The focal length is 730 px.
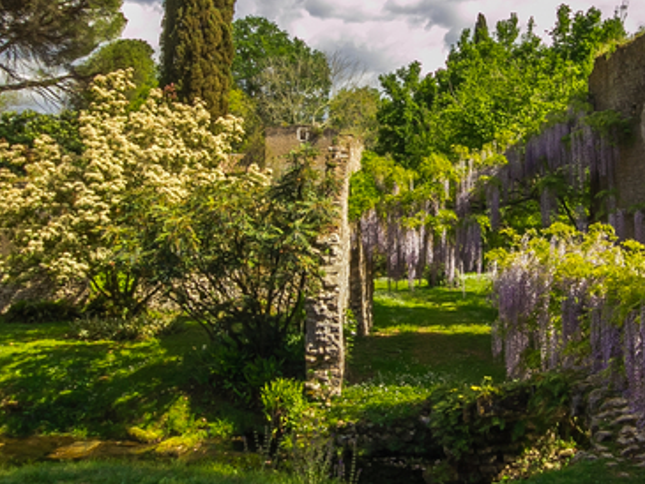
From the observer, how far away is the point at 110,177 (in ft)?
48.4

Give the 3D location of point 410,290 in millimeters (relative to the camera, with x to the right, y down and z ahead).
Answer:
(2758, 1382, 22292)

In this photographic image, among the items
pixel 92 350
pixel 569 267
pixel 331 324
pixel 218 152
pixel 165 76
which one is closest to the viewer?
pixel 569 267

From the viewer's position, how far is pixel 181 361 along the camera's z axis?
1266 centimetres

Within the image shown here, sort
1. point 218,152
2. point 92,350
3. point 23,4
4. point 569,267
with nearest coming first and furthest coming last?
point 569,267 → point 92,350 → point 218,152 → point 23,4

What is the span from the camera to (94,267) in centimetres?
1423

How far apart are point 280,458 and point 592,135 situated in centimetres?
844

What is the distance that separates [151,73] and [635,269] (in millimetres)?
24014

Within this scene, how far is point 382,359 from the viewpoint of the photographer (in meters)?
13.2

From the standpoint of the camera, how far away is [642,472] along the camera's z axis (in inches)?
325

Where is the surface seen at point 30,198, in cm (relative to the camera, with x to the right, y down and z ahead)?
(-551, -92, 1470)

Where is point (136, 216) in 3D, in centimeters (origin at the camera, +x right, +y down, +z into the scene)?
(-319, -52, 1329)

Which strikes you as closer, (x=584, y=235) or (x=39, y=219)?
(x=584, y=235)

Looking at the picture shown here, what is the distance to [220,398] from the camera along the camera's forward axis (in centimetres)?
1185

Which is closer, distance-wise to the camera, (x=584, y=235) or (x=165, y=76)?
(x=584, y=235)

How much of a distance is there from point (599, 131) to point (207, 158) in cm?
834

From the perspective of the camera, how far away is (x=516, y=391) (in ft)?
32.6

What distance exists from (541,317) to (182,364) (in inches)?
237

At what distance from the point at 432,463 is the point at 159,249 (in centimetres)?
510

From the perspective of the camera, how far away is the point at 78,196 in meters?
14.1

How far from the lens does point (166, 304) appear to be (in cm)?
1495

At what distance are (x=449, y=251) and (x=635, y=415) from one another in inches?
248
